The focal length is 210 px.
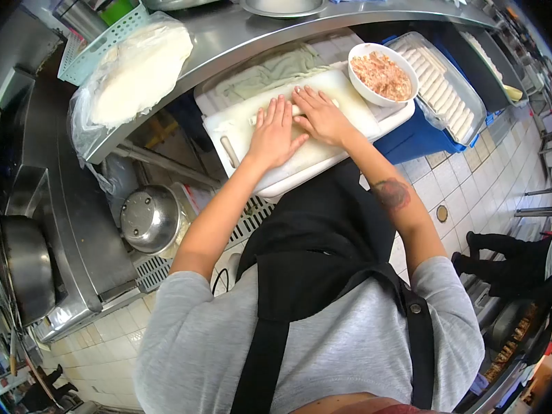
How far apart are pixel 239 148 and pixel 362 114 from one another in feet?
0.964

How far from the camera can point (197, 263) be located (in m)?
0.312

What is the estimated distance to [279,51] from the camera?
1.482ft

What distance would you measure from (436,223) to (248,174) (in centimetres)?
139.0

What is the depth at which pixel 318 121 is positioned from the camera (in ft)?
1.302

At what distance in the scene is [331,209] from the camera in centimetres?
54.0

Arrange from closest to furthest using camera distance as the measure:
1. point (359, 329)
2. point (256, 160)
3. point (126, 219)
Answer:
point (359, 329) < point (256, 160) < point (126, 219)

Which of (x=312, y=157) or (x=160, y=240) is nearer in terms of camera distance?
(x=312, y=157)

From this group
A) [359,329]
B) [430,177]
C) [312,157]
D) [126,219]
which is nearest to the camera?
[359,329]

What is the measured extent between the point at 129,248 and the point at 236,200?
2.994 feet

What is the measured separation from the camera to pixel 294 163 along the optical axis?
439 millimetres

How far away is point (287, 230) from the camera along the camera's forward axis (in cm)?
49.6

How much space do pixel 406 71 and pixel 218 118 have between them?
0.499 metres

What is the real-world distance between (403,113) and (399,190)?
0.290 m

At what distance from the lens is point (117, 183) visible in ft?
2.525

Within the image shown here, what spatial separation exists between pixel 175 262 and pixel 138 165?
102.0cm

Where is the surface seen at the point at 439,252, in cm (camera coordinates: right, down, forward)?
(26.9, 7.0, 26.7)

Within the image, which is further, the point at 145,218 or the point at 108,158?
the point at 108,158

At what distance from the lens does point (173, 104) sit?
93.3 centimetres

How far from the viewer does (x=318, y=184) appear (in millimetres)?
572

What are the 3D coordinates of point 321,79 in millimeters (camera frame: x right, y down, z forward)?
(116, -319, 455)

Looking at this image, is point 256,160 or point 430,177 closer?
point 256,160

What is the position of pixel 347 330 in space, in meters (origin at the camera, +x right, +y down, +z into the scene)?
(0.069, 0.115, 0.169)
